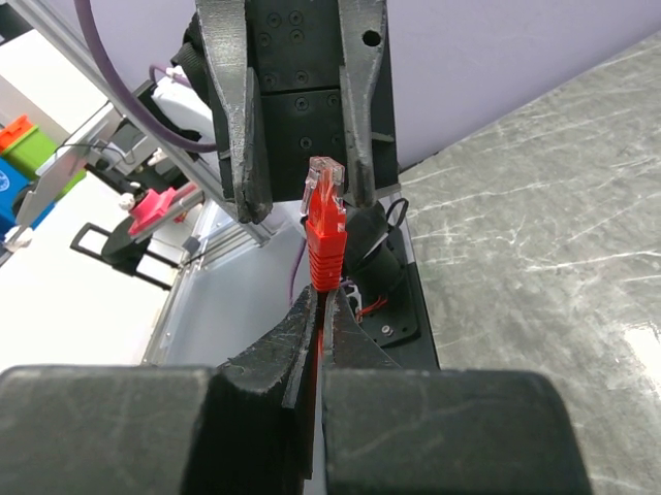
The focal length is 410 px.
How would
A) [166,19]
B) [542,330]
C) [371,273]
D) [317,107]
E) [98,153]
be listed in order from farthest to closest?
1. [98,153]
2. [166,19]
3. [371,273]
4. [542,330]
5. [317,107]

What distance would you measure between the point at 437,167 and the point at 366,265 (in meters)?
0.264

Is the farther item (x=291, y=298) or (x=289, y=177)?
(x=291, y=298)

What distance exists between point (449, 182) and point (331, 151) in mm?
456

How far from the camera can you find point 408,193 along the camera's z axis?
65.6cm

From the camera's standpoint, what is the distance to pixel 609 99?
1.745 ft

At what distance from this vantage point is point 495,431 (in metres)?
0.030

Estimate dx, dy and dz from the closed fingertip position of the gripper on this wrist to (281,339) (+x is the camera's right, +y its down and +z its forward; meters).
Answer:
(-0.008, 0.003, -0.056)

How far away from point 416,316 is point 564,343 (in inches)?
6.30

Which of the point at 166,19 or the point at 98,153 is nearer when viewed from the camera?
the point at 166,19

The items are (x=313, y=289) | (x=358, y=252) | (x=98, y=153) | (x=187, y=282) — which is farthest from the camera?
(x=187, y=282)

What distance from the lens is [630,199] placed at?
0.418 metres

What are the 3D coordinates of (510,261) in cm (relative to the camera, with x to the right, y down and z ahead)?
(19.3, 1.8, 45.3)

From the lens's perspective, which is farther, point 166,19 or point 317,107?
point 166,19

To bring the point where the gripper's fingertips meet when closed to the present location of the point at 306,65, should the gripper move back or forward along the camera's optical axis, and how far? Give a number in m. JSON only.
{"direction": "forward", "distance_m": 0.034}

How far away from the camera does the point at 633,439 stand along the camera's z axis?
290mm

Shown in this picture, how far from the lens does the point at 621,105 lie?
513 mm

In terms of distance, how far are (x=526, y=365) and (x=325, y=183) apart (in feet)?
1.086

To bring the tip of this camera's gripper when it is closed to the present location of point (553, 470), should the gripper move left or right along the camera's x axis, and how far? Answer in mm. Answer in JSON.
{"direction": "right", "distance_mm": 21}

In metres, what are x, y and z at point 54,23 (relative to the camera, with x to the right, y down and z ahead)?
(-0.397, -0.311, 0.562)

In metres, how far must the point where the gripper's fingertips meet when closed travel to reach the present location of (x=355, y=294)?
0.396

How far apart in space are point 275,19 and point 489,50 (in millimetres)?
558

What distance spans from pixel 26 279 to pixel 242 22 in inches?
74.59

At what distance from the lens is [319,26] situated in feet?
0.589

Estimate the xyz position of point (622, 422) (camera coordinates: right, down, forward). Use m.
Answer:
(0.212, 0.132, 0.300)

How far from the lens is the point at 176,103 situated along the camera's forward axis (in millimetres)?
426

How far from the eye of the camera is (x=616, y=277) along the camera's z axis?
0.374 m
